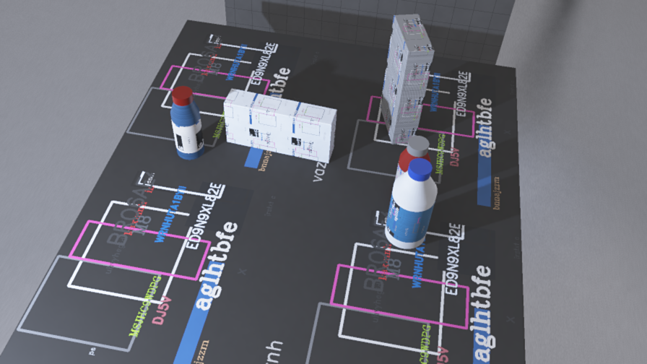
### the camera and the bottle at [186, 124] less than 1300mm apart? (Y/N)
Y

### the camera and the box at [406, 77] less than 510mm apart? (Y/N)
N

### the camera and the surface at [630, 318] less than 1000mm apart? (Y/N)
N

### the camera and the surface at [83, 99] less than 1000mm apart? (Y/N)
N

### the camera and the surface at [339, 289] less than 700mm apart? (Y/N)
N

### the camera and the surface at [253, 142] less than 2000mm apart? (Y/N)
Y

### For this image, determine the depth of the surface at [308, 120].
979mm

